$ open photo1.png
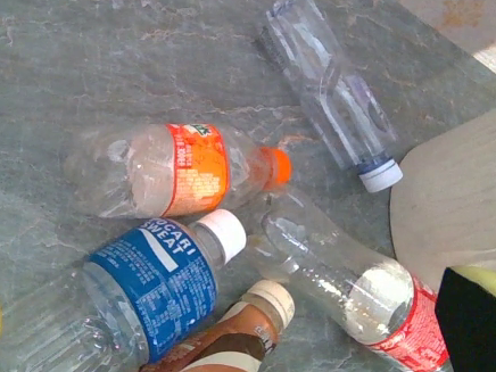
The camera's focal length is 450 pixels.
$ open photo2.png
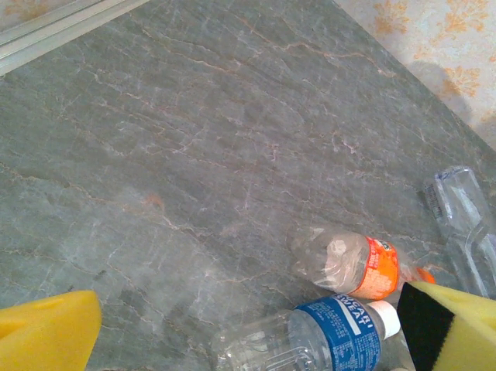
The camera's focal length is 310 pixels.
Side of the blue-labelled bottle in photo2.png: right.
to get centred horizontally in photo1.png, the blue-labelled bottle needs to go right.
